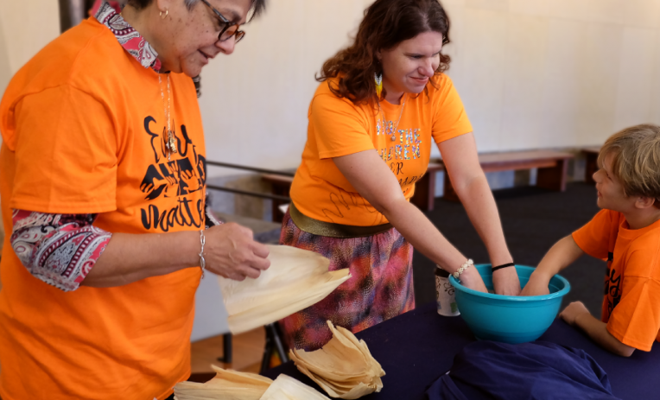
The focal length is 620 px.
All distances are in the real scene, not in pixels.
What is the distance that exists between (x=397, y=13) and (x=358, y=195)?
482 millimetres

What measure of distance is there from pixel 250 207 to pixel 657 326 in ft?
12.8

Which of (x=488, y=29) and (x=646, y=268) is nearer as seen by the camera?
(x=646, y=268)

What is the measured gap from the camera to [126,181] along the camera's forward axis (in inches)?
42.1

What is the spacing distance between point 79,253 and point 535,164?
660cm

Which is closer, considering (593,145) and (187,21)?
(187,21)

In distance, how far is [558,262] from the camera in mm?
1500

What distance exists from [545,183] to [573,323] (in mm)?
6559

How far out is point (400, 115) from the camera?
1.67 meters

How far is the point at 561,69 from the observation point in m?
7.62

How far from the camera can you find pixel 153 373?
1200 mm

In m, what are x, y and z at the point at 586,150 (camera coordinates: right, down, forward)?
(3.42, -0.66, 8.05)

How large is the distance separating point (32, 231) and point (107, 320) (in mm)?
234

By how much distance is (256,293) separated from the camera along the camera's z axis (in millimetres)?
1168

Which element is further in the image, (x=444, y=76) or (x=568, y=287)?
(x=444, y=76)

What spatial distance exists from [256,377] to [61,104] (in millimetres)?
568

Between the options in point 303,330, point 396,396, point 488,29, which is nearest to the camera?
point 396,396

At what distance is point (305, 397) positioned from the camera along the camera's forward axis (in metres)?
1.06

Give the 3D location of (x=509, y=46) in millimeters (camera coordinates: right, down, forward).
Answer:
(2071, -1775, 6966)

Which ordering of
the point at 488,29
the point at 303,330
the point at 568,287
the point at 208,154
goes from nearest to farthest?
the point at 568,287
the point at 303,330
the point at 208,154
the point at 488,29

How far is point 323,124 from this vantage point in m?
1.55

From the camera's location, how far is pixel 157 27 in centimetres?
108

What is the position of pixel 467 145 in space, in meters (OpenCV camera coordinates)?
(0.39, -0.15, 1.73)
